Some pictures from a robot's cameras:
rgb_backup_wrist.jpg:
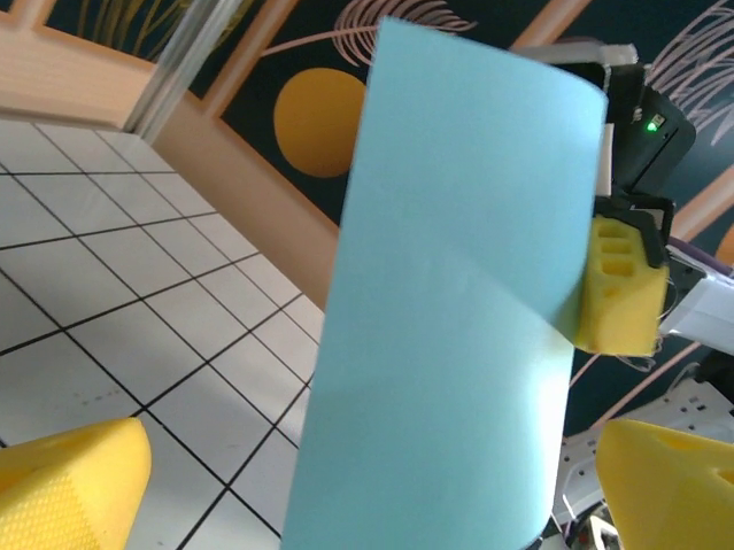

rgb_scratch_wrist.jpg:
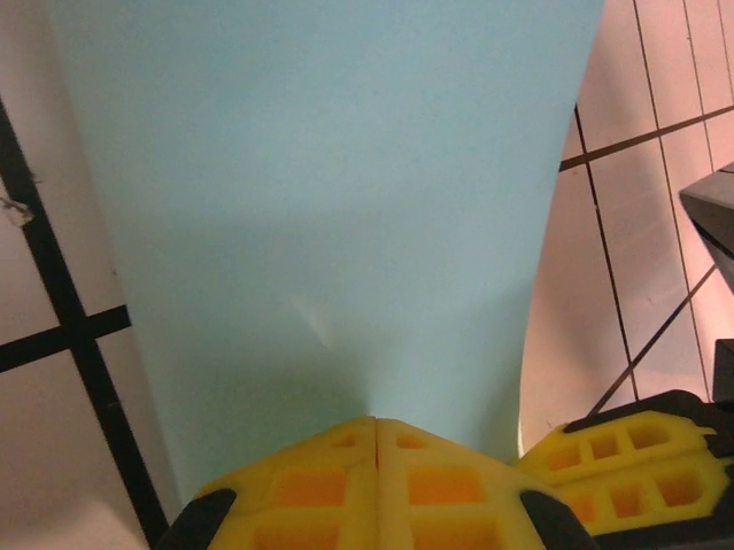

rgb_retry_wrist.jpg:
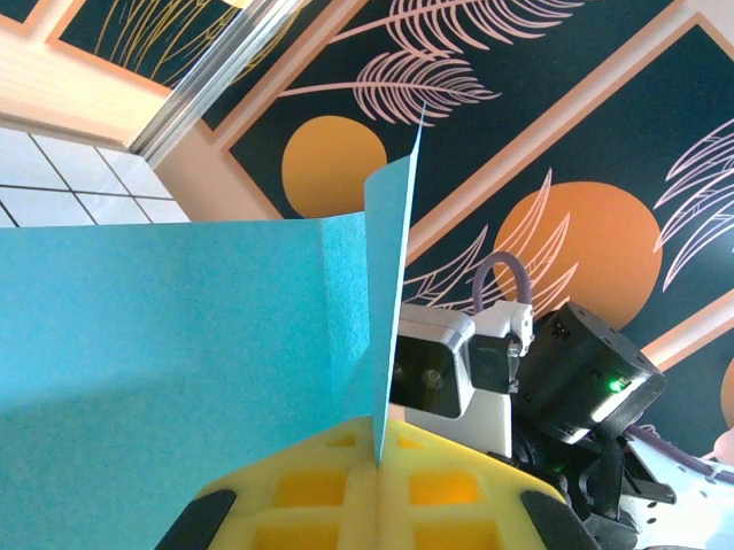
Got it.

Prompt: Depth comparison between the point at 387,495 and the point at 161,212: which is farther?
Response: the point at 161,212

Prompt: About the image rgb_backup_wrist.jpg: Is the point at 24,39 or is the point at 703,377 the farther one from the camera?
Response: the point at 24,39

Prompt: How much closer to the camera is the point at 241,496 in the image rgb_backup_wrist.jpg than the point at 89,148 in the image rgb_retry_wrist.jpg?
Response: 25.4 cm

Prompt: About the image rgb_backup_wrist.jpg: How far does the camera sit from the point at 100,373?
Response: 38.7 cm

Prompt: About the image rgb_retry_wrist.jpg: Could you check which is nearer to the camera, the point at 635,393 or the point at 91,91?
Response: the point at 635,393

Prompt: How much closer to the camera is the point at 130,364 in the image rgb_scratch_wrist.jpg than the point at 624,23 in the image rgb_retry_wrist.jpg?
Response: 53.3 cm

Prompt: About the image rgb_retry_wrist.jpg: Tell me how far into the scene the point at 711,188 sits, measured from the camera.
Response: 60.7 cm

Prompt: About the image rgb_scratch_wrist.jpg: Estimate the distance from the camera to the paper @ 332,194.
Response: 9.1 cm

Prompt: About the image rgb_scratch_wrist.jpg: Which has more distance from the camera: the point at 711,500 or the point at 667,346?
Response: the point at 667,346

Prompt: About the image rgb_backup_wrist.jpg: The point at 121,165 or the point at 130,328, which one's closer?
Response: the point at 130,328

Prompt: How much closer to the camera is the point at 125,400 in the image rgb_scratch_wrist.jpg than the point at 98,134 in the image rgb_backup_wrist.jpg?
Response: 60.6 cm

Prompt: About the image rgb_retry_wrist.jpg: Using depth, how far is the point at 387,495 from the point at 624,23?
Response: 74.7 cm

